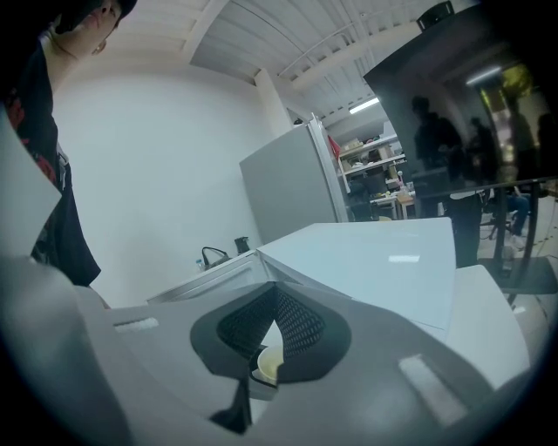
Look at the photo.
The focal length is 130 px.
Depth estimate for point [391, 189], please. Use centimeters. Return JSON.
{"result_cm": 218.0}
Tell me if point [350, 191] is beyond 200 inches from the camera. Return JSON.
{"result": false}
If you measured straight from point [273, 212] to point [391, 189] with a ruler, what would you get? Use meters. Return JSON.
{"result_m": 2.780}
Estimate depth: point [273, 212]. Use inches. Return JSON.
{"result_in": 30.6}
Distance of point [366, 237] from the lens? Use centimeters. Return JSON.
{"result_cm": 24.9}
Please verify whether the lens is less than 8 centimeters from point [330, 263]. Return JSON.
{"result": false}
